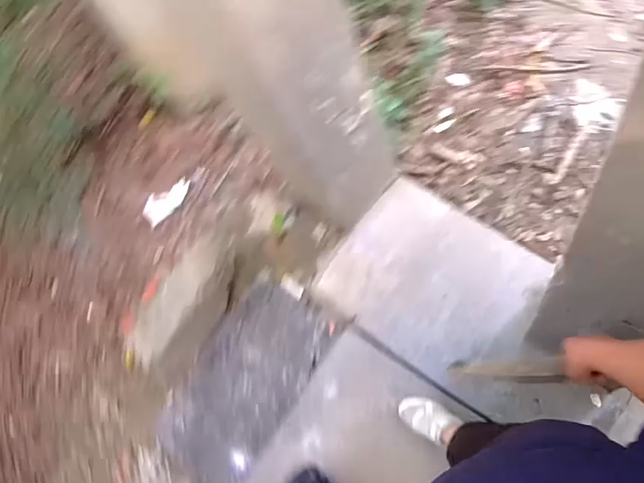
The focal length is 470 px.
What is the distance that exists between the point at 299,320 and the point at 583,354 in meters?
1.117

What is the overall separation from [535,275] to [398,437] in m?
0.676

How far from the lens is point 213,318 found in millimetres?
1631

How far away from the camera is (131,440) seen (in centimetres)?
158.1

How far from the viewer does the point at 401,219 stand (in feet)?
5.075

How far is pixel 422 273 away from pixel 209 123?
1117 millimetres

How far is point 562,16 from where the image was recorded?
6.435 feet

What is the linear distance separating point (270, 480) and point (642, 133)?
4.660 ft

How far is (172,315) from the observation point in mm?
1487

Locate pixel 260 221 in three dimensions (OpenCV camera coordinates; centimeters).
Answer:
(-23.4, -7.4, 175.1)

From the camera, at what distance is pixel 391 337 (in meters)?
1.418

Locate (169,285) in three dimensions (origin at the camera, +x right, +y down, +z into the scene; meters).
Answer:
(-0.505, 0.142, 1.470)

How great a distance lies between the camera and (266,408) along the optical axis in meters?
1.497

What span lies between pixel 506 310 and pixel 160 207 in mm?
1415

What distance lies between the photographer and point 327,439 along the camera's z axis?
135.4 cm

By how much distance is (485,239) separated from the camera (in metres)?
1.436

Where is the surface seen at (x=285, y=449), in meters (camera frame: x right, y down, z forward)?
(-0.149, 0.659, 1.402)
